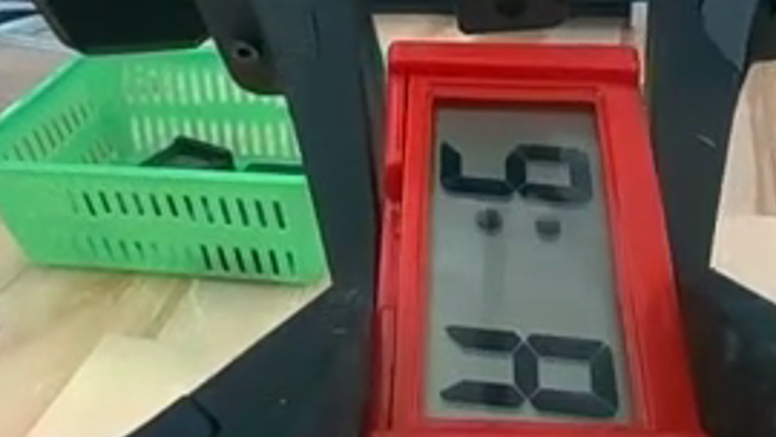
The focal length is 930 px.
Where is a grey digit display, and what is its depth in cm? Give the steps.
Location: (527, 332)
Opposite edges: (429, 263), (610, 263)
Size in the image = 610 - 429 = 181 px
True size ≈ 2.1 cm
Distance = focal length * true size / size in the image = 930 * 2.1 / 181 = 10.8 cm
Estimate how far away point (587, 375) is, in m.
0.098
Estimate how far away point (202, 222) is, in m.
0.352
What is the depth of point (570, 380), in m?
0.098
